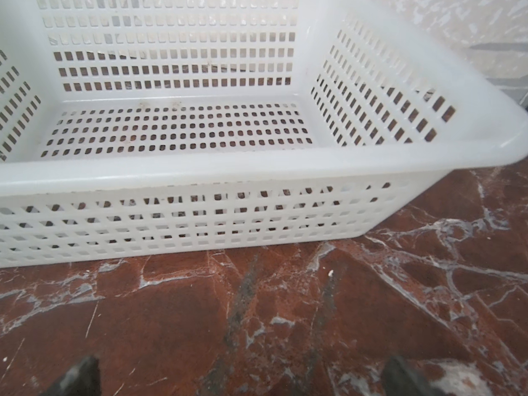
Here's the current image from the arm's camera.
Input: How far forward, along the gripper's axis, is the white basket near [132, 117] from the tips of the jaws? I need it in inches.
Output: 9.8 in
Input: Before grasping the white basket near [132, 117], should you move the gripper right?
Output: no
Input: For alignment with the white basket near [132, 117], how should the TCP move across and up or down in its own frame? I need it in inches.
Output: 4.3 in to the left and 1.2 in up
